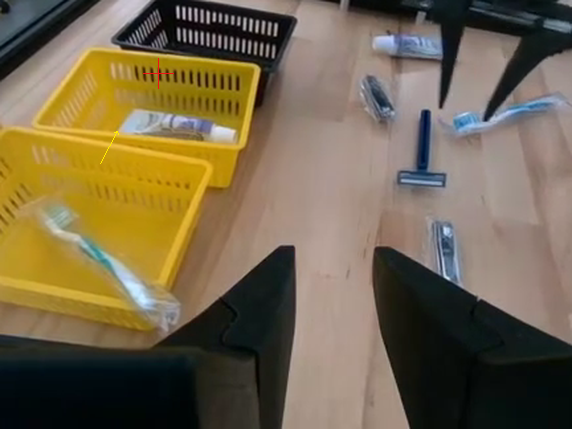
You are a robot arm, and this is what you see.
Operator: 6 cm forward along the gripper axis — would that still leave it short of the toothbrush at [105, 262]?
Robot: yes
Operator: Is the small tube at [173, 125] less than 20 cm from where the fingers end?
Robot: no
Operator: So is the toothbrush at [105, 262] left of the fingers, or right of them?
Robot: left
